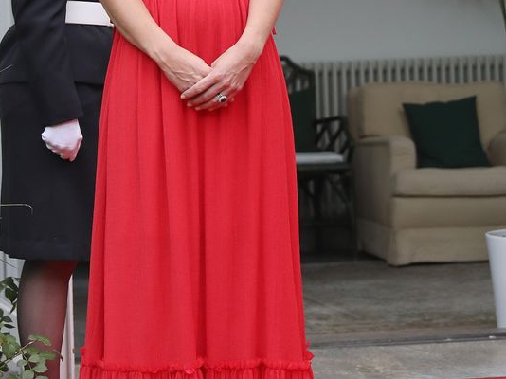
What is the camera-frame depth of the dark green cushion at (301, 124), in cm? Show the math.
Edge pixels: (301, 90), (308, 152)
Physical size across the view ≈ 34.9 cm
Size in pixels = sqrt((308 - 301)^2 + (152 - 90)^2) = 62 px
Focal length ≈ 2510 px
Distance = focal length * physical size / size in pixels = 2510 * 34.9 / 62 = 1412.9 cm
